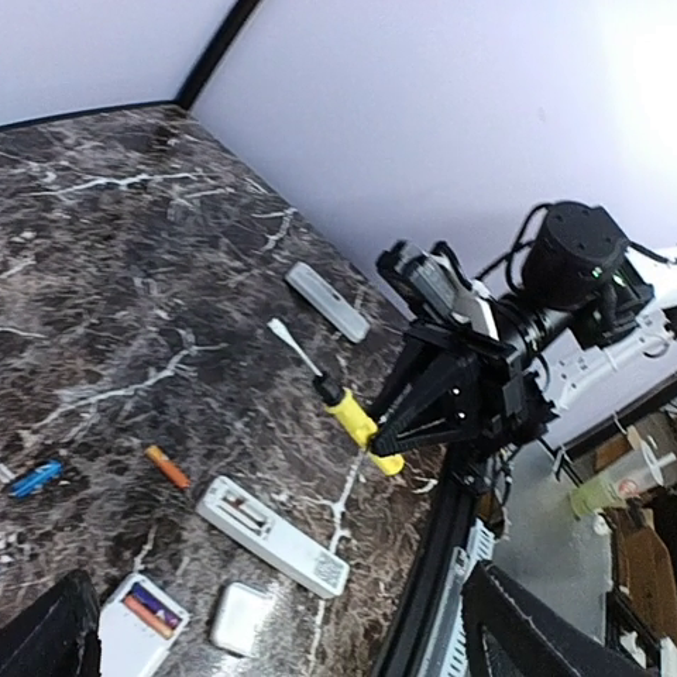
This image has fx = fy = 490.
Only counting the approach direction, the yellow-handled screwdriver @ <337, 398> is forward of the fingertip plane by 19.6 centimetres.
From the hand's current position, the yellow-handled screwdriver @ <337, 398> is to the right.
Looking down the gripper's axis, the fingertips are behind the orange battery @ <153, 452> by 24.9 centimetres.
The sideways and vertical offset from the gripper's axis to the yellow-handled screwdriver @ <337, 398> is 3.8 centimetres to the right and 6.7 centimetres down.
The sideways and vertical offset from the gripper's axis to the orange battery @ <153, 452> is 10.1 centimetres to the left and 15.2 centimetres down.
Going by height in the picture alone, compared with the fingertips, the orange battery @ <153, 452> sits higher.
